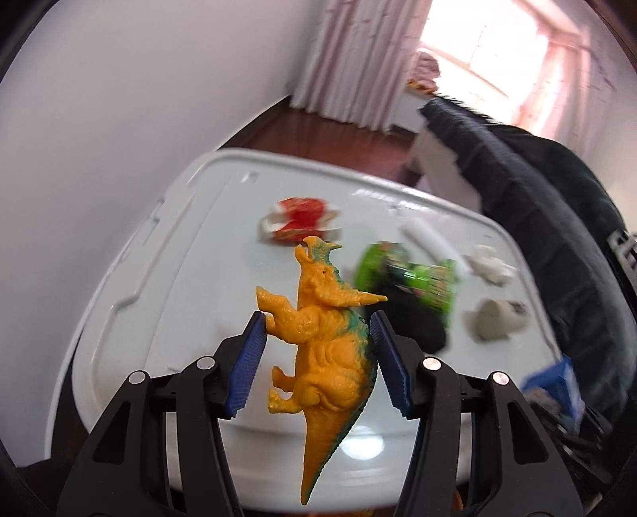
which farther the surface at column 129, row 201 vs the orange toy dinosaur at column 322, row 342 - the surface at column 129, row 201
the surface at column 366, row 170 depth value - 128.6cm
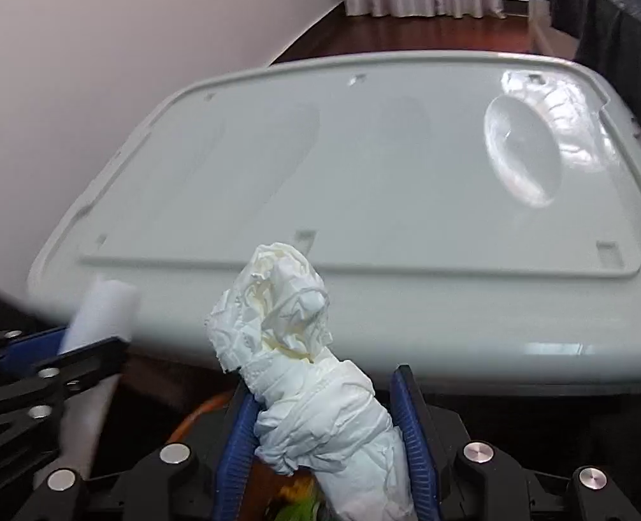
which farther the crumpled white tissue wad at column 306, row 352 vs the foam tube at column 102, row 313 - the foam tube
the surface at column 475, row 58 depth value - 44.6cm
